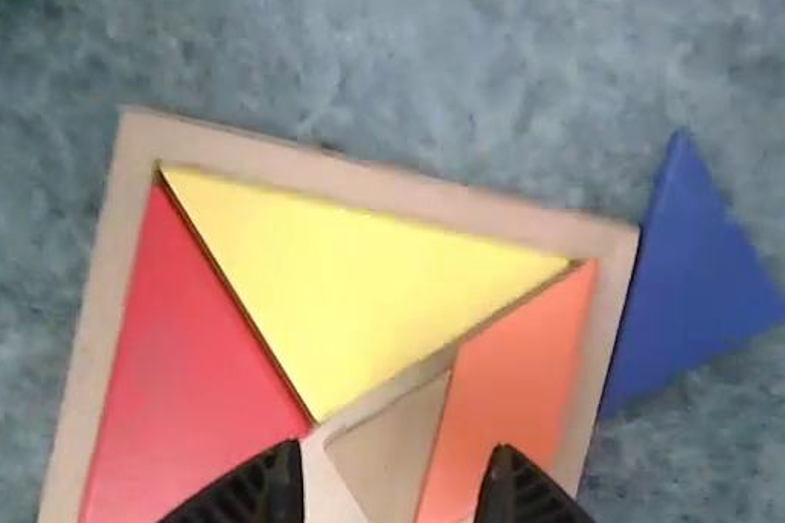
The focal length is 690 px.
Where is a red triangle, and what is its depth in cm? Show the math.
Location: (179, 392)
Endpoints: (110, 382), (307, 424)
Size in pixels = √((307 − 110)² + (424 − 382)²) = 201 px
True size ≈ 4.8 cm
Depth = focal length × true size / size in pixels = 690 × 4.8 / 201 = 16.5 cm
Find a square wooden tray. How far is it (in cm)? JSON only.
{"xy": [131, 174], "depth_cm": 16.4}
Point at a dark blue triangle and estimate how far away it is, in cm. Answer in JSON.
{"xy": [689, 287], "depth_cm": 15.6}
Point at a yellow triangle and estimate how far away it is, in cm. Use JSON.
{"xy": [346, 279], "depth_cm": 16.0}
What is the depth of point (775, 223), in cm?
16.2
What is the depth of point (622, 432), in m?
0.166
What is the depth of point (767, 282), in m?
0.155
